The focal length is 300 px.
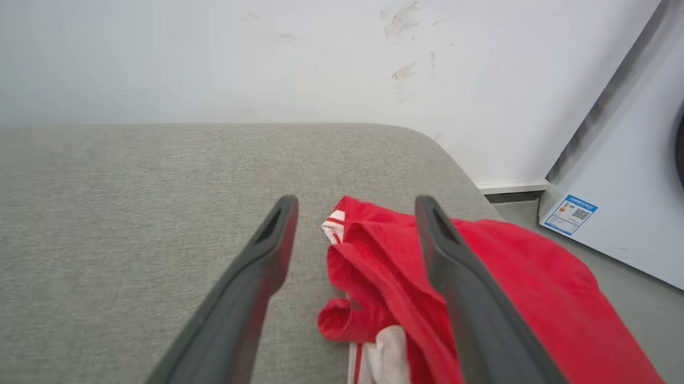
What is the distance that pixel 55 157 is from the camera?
0.896 feet

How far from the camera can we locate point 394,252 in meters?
0.174

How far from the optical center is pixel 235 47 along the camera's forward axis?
44.7cm

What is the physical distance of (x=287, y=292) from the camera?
7.77 inches

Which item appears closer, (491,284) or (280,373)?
(491,284)

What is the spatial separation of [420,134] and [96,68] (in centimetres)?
48.0

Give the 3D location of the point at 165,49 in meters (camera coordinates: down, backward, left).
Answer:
(-0.209, -0.433, 0.258)

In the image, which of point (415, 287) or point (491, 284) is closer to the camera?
point (491, 284)

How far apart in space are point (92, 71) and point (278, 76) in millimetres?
268

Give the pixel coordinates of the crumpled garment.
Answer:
(513, 275)

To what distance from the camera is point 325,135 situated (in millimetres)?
366

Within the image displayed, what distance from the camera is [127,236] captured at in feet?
0.697

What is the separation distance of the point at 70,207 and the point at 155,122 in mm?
319

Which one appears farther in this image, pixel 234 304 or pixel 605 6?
pixel 605 6

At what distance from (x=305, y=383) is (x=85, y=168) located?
0.865ft

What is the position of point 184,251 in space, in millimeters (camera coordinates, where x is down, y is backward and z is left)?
(41, -209, 109)

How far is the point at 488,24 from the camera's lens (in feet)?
1.613

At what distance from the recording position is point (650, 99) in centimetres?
50.3
